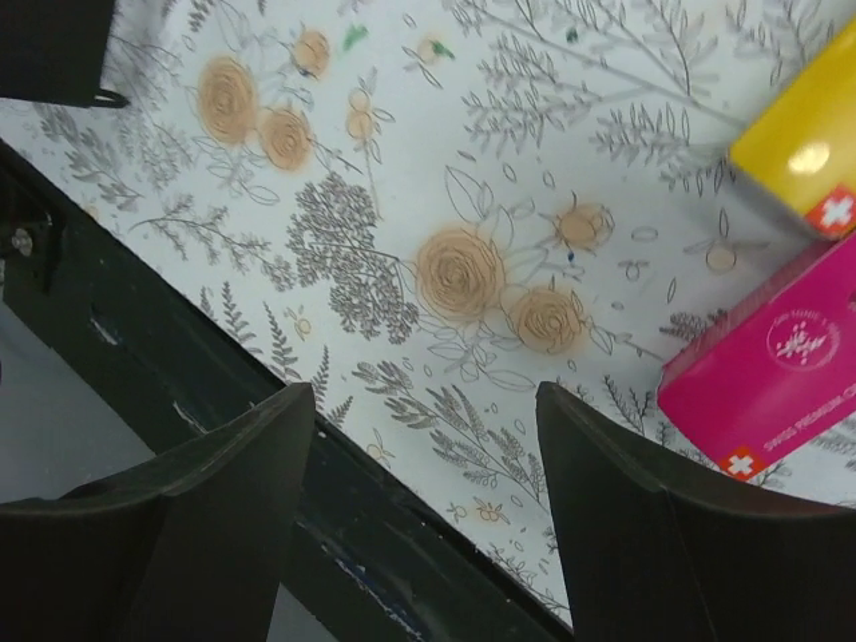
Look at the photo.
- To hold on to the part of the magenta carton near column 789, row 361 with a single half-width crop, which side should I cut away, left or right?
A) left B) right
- A
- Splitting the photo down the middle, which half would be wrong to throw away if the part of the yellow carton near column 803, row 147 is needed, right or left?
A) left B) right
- B
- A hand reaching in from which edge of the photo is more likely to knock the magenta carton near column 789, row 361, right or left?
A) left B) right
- B
